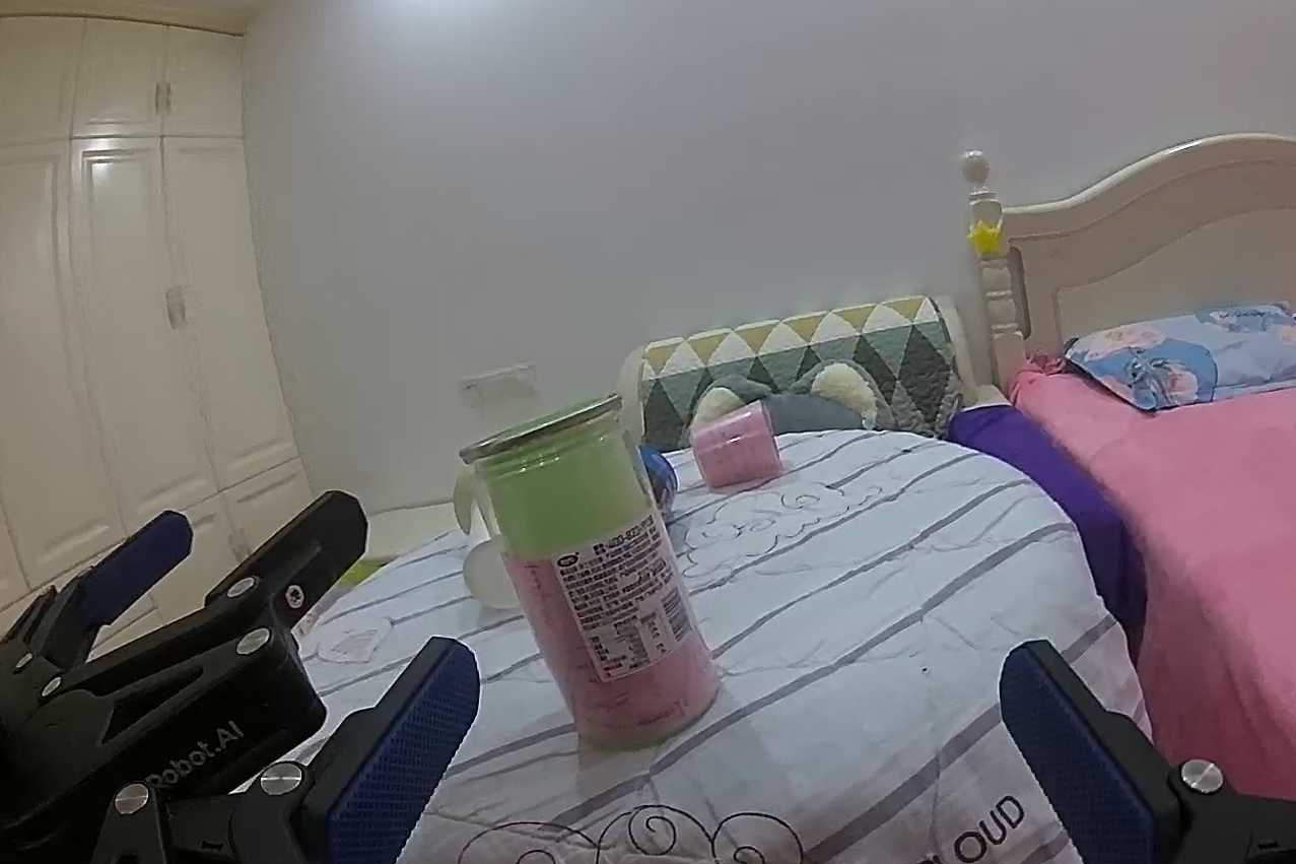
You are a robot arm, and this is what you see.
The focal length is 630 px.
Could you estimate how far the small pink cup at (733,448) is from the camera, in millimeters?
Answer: approx. 529 millimeters
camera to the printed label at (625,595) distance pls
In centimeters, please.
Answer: approx. 22.3 centimeters
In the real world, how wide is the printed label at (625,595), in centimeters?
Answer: approx. 4.3 centimeters
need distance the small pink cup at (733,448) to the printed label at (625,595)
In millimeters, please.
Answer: approx. 315 millimeters
